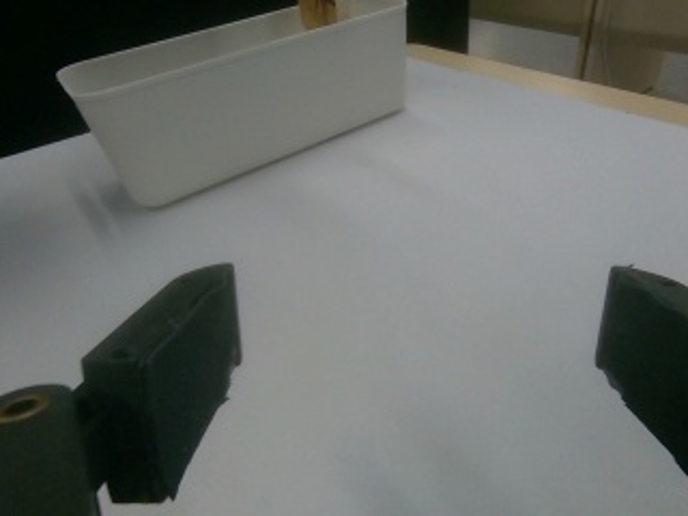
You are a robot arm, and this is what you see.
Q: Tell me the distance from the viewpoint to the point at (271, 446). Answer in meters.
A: Approx. 0.204 m
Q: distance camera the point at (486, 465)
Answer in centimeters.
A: Approx. 18.2 cm
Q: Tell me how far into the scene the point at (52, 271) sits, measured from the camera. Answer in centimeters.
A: Approx. 32.8 cm
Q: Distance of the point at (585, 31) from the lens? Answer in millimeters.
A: Approx. 1593 mm
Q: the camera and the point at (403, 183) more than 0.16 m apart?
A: Yes
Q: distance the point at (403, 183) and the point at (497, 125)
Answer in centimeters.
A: Approx. 12.1 cm
